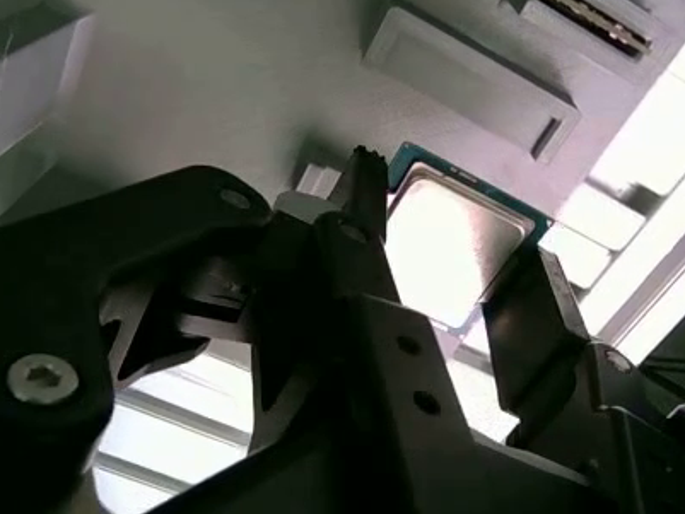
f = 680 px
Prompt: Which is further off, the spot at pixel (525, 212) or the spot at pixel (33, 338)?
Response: the spot at pixel (525, 212)

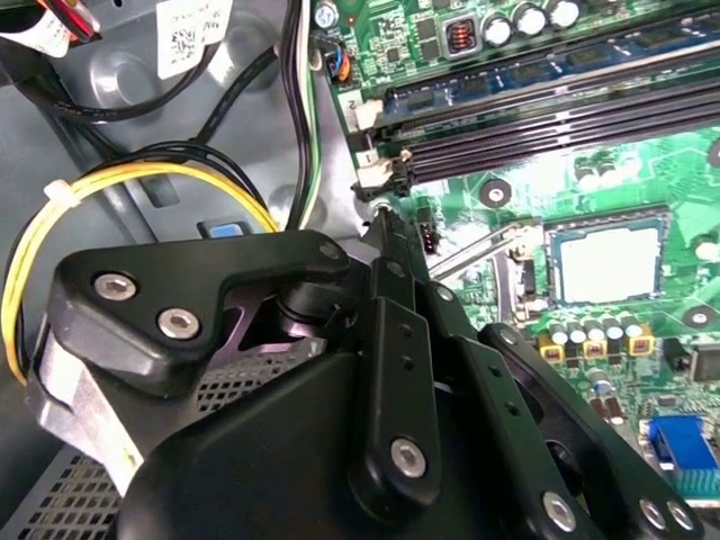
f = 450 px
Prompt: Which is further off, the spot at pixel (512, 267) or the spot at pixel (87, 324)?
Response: the spot at pixel (512, 267)

